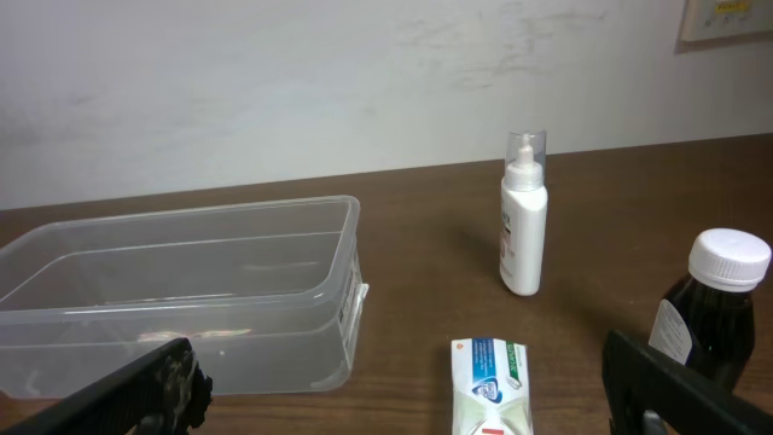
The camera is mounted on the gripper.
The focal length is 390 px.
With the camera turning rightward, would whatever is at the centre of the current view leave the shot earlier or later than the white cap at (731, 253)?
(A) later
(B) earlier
(B)

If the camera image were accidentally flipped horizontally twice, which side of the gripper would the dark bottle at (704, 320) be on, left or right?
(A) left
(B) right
(B)

